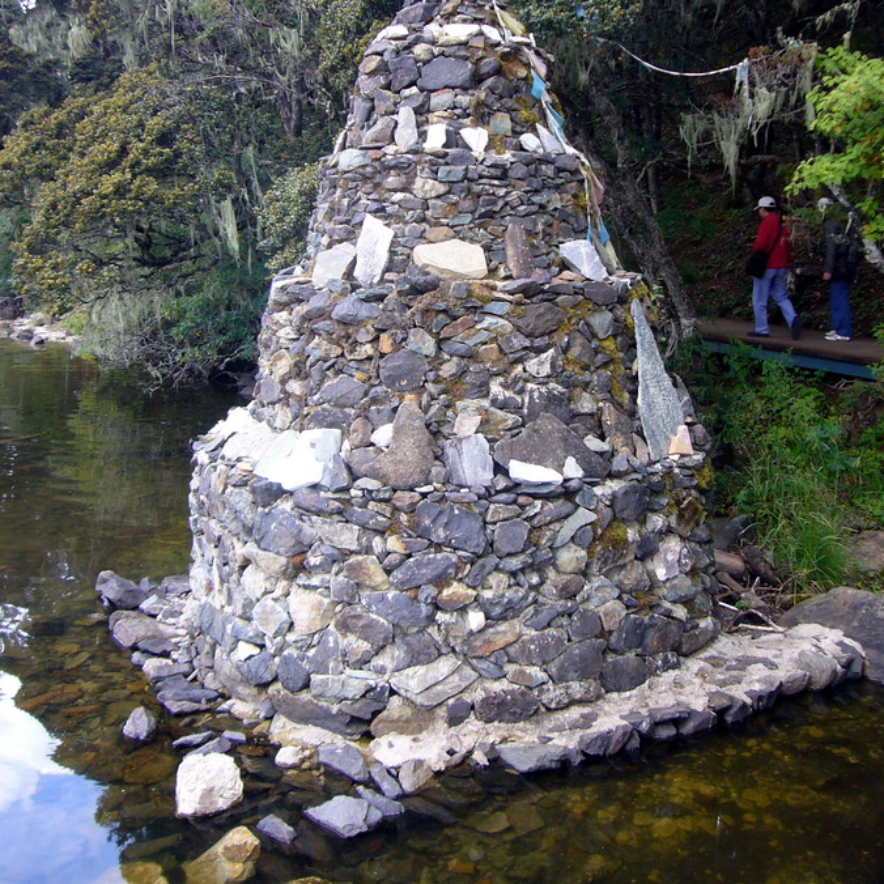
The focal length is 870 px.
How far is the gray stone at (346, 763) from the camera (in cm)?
431.6
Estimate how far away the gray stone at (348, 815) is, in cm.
394.1
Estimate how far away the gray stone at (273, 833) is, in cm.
386.9
